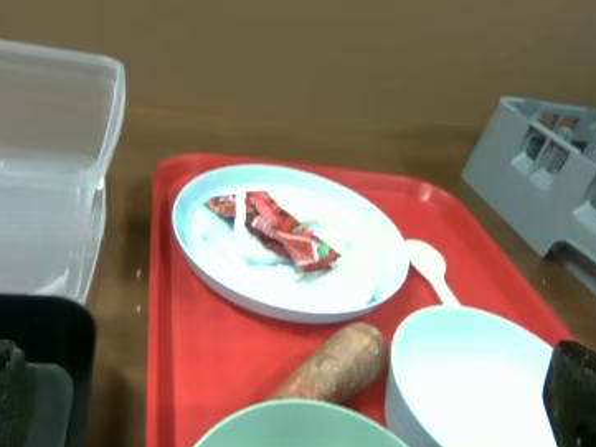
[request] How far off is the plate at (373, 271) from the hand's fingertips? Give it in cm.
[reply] 32.3 centimetres
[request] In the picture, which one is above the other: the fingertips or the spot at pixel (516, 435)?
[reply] the fingertips
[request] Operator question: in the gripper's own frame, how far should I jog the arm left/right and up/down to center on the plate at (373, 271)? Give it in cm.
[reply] 6.5 centimetres right, then 17.1 centimetres down
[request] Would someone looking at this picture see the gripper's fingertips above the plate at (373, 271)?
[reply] no
